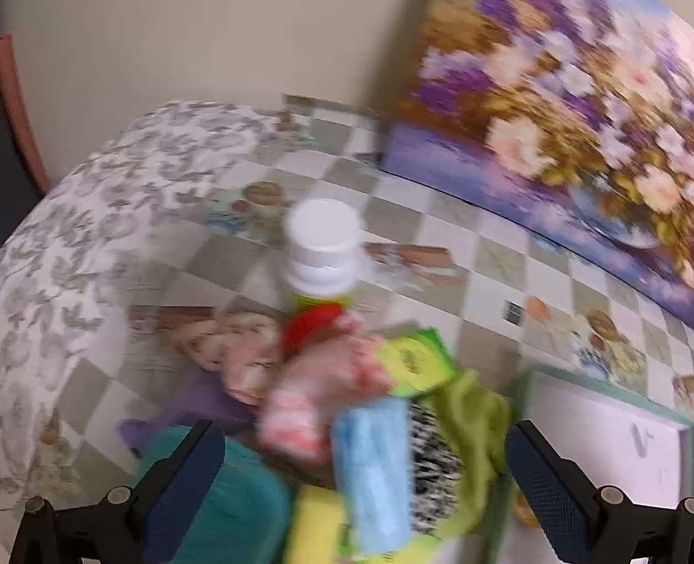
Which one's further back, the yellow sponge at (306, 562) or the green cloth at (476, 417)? the green cloth
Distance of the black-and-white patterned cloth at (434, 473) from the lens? approximately 192 mm
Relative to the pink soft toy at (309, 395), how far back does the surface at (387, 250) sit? approximately 150 mm
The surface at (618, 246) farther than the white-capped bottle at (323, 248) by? approximately 147 mm
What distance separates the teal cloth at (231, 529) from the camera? approximately 121 mm
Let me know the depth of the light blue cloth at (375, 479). approximately 153 mm
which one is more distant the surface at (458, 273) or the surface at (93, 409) the surface at (458, 273)
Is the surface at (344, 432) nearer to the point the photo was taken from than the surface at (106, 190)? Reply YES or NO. YES
